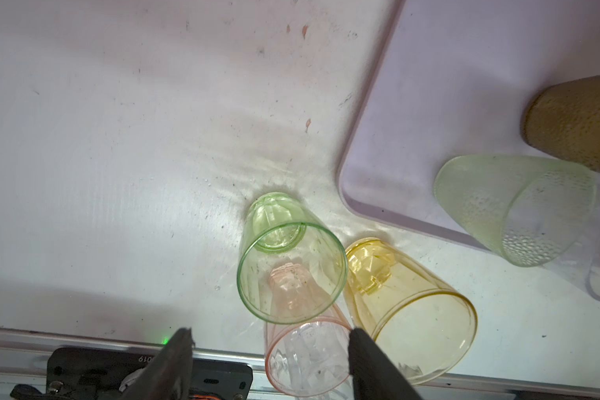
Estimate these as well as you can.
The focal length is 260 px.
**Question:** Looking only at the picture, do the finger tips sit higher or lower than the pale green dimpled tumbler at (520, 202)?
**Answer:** In the picture, the finger tips appear lower than the pale green dimpled tumbler at (520, 202).

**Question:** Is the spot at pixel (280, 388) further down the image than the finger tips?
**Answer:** Yes.

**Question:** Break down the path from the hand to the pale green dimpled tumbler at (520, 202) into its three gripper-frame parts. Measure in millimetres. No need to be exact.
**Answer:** I'd say 164 millimeters to the right, 7 millimeters up and 89 millimeters forward.

